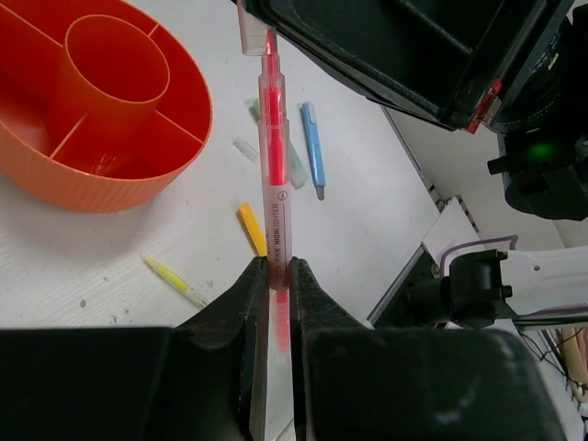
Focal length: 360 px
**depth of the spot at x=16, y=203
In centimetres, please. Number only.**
26.7

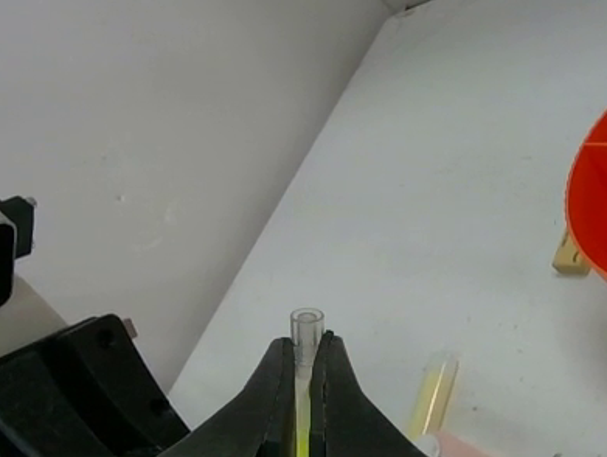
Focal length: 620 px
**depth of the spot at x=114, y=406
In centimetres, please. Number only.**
21.0

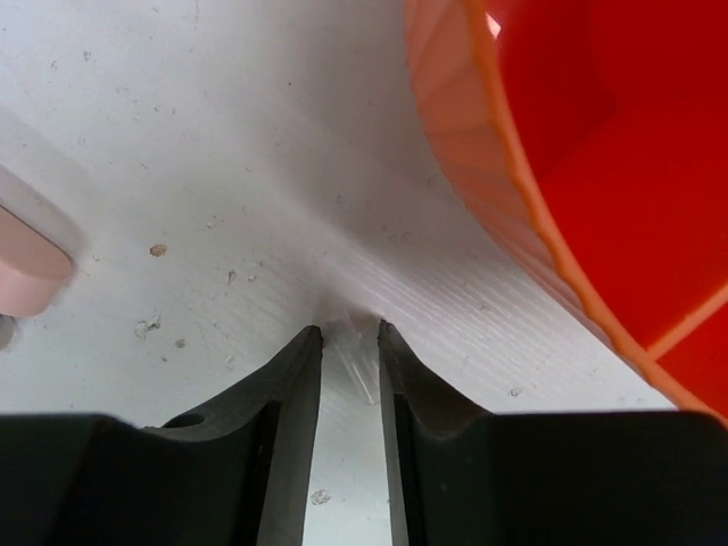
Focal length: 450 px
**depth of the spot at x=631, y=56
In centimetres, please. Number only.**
12.4

